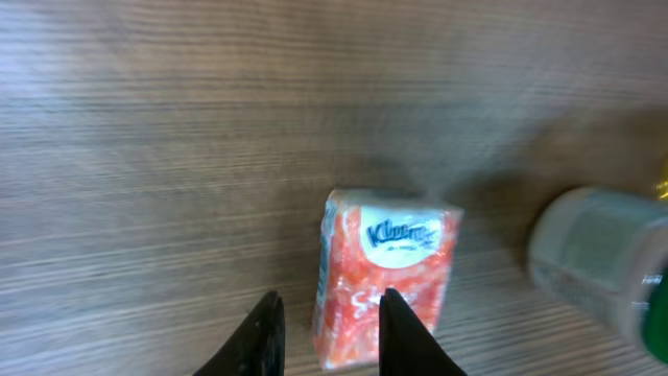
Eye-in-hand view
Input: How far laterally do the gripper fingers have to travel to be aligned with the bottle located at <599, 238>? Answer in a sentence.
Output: For the fingers to line up with the bottle located at <599, 238>, the hand should shift 12.3 centimeters to the right.
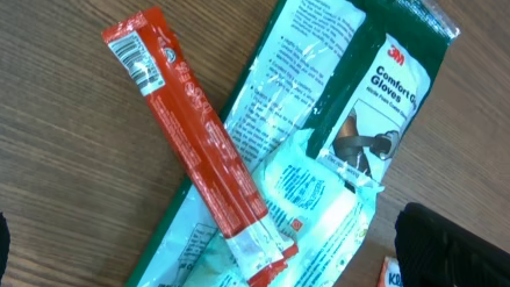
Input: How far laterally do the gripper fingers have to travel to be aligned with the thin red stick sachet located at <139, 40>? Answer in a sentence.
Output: For the fingers to line up with the thin red stick sachet located at <139, 40>, the hand should shift 3.2 centimeters to the left.
